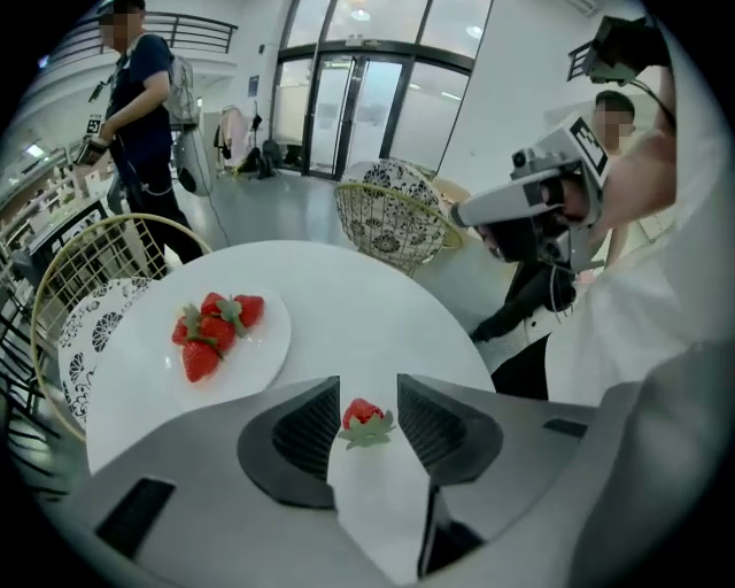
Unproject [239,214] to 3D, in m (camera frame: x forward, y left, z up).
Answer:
(1.777, 1.646, 0.973)

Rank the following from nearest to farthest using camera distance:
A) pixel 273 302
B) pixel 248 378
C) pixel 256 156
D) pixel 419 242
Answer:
pixel 248 378
pixel 273 302
pixel 419 242
pixel 256 156

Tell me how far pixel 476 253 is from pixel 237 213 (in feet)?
11.20

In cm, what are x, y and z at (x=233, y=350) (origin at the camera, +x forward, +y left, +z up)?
(13.2, 12.7, -5.5)

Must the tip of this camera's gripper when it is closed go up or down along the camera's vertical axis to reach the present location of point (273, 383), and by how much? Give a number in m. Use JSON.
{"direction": "down", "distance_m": 0.024}

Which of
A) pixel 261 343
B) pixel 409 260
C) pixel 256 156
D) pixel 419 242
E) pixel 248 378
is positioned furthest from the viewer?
pixel 256 156

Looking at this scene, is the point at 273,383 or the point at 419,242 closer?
the point at 273,383

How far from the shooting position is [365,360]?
0.524 feet

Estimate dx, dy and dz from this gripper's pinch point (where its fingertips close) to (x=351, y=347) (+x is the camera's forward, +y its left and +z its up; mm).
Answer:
(57, 27, -2)

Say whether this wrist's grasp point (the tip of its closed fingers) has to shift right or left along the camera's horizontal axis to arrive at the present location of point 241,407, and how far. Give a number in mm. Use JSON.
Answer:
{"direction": "left", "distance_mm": 64}

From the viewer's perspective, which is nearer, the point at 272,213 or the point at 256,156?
the point at 272,213

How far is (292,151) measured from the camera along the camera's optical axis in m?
2.92

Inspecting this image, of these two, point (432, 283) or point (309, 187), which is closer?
point (432, 283)

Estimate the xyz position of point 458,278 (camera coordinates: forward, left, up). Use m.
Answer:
(1.853, -0.997, 0.149)

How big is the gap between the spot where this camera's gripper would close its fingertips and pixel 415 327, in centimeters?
10.1

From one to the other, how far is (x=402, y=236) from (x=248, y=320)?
484 millimetres

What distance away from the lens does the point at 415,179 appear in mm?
375

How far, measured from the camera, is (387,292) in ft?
0.78

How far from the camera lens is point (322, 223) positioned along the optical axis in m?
1.98

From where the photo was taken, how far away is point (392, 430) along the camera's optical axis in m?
0.12

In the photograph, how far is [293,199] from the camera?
232.5cm

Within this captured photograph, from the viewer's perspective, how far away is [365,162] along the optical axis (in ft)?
1.30

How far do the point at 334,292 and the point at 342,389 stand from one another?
119mm

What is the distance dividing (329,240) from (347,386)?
178.6cm

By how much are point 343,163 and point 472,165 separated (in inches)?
92.60

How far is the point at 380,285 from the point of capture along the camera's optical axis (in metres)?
0.25

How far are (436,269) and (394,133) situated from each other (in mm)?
2589
